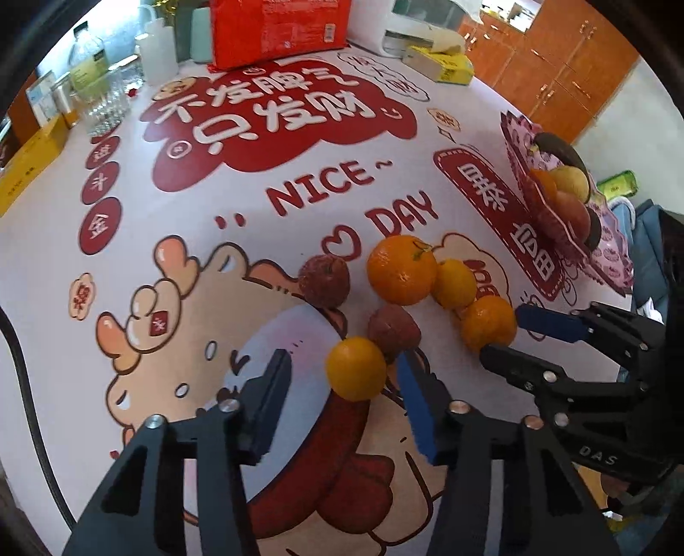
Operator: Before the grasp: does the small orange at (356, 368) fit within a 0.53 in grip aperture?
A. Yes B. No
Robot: B
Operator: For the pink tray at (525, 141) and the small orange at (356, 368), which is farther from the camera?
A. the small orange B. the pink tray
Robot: B
